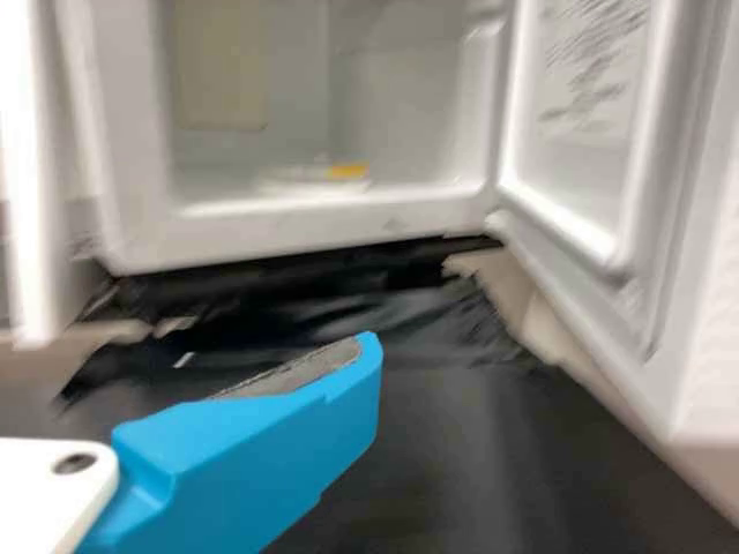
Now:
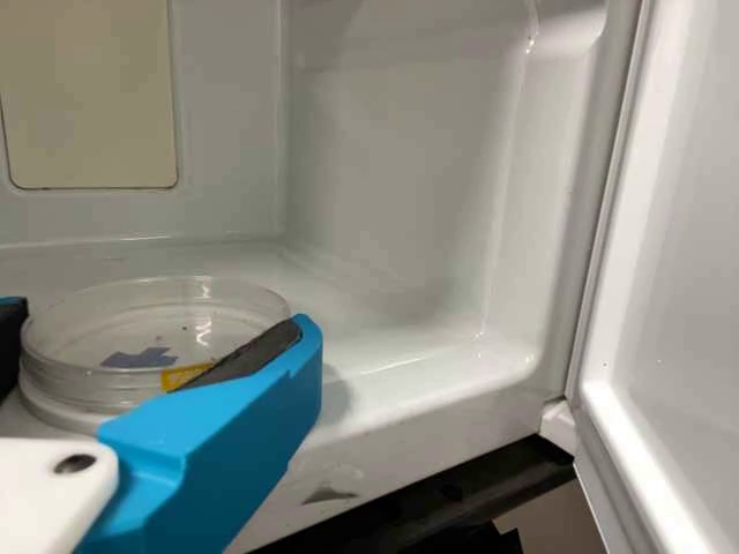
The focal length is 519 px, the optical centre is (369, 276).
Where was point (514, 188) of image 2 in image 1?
[467, 104]
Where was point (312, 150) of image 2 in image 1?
[349, 103]
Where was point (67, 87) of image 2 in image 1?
[206, 65]
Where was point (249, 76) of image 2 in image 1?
[309, 58]
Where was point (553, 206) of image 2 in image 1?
[484, 109]
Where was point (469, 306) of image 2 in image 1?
[447, 171]
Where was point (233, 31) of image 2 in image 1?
[300, 30]
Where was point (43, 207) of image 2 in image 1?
[190, 139]
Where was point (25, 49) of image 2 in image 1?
[184, 41]
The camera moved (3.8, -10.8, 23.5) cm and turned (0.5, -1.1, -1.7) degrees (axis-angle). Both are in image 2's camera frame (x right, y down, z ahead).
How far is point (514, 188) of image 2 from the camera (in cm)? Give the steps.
In image 1: (467, 104)
Lens distortion: small
With the camera's turn undone = (467, 104) rotated by (-0.5, 1.1, 1.7) degrees = (482, 111)
Parallax in y = 111 - 188 = -77 px
Pixels from centre = 111 - 276 = -165 px
Depth = (focal length × move down - pixels from centre × move ahead) / parallax = (519 × (-10.8) - (-165) × 23.5) / (-77) = (-5605.2 - (-3877.5)) / (-77) = -1727.7 / (-77) = 22.4 cm
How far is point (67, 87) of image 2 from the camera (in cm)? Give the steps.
In image 1: (206, 65)
Lens distortion: small
With the camera's turn undone = (206, 65) rotated by (-0.5, 1.1, 1.7) degrees = (224, 67)
Parallax in x = 224 - 67 = 157 px
Pixels from centre = 224 - 369 = -145 px
Depth = (focal length × move right - pixels from centre × move ahead) / parallax = (519 × 3.8 - (-145) × 23.5) / 157 = (1972.2 - (-3407.5)) / 157 = 5379.7 / 157 = 34.3 cm
